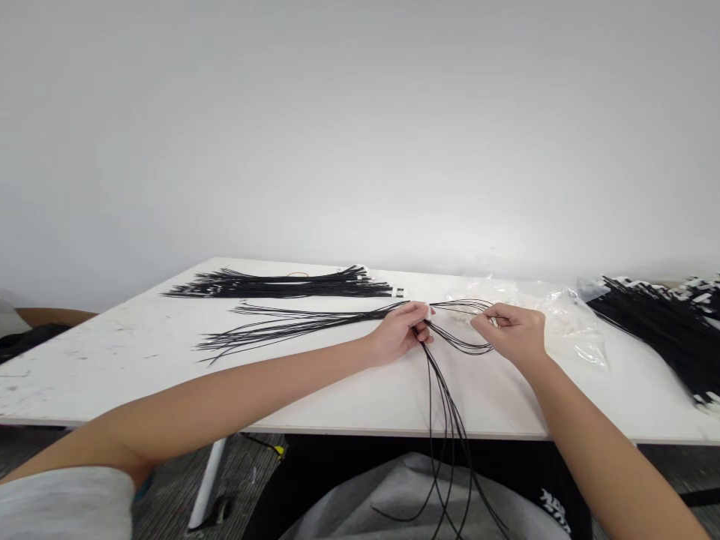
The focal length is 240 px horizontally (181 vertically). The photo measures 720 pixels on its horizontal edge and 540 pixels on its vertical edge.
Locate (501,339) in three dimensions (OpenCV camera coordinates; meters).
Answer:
(0.162, 0.109, 0.247)

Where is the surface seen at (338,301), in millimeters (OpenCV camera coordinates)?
(-37, 78, 463)

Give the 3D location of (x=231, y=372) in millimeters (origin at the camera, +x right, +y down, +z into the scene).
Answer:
(-129, 142, 285)

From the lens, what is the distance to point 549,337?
327 mm

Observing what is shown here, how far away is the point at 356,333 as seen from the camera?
0.391 metres

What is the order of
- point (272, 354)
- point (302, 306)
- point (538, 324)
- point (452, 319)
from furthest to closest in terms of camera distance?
point (302, 306), point (452, 319), point (272, 354), point (538, 324)

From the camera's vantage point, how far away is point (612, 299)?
1.317 feet

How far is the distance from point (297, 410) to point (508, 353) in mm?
249

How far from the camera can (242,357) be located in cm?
35.9

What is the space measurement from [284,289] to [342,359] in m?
0.263

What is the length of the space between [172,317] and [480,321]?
46.7 cm

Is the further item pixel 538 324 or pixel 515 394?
pixel 515 394

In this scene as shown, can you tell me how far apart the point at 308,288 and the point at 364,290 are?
11.1 cm

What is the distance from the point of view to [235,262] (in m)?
0.631

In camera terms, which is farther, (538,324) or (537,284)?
(537,284)

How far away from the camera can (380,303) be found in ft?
1.481

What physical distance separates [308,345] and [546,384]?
1.023ft

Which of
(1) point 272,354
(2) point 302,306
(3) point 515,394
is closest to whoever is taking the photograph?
(3) point 515,394

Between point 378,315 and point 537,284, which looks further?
point 537,284

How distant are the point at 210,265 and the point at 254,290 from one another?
0.591ft

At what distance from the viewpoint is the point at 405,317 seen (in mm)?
324

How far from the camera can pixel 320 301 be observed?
1.529ft

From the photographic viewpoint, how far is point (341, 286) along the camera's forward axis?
509 millimetres
